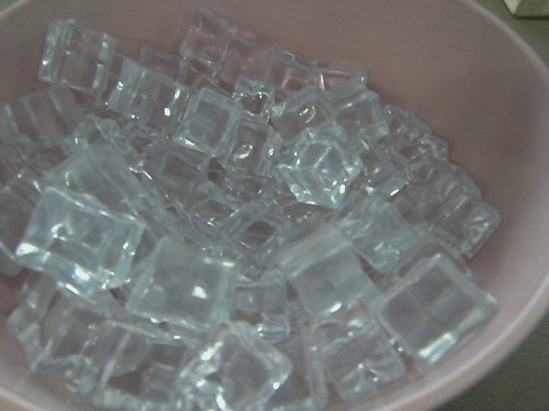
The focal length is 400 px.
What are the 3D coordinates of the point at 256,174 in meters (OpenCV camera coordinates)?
(-0.008, -0.015, 0.180)

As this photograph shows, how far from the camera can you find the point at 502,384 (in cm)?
16.9

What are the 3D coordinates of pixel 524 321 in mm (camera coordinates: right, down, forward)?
(51, 23, 81)

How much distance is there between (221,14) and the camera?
191mm

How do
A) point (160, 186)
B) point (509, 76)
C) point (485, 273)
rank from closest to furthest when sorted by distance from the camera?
point (485, 273)
point (509, 76)
point (160, 186)

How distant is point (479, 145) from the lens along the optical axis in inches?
6.36

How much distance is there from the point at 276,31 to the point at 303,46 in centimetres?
1.5

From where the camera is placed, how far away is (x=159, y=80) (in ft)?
0.580

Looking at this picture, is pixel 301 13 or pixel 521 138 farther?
pixel 301 13

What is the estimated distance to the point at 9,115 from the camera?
146 mm

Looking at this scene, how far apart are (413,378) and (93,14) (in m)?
0.173

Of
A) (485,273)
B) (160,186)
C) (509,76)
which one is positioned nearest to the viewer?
(485,273)

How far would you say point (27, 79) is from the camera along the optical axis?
0.151 m

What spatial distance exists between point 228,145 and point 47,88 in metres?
0.075

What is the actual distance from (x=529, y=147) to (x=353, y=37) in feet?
0.302

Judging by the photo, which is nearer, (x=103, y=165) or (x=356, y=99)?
(x=103, y=165)

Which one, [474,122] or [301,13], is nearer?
[474,122]

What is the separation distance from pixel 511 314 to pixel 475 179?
85 mm

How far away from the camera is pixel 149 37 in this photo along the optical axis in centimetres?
18.3

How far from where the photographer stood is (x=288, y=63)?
19.4 cm

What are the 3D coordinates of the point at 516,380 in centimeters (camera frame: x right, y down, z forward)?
(10.4, 7.4, 17.0)

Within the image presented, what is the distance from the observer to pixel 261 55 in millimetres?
194
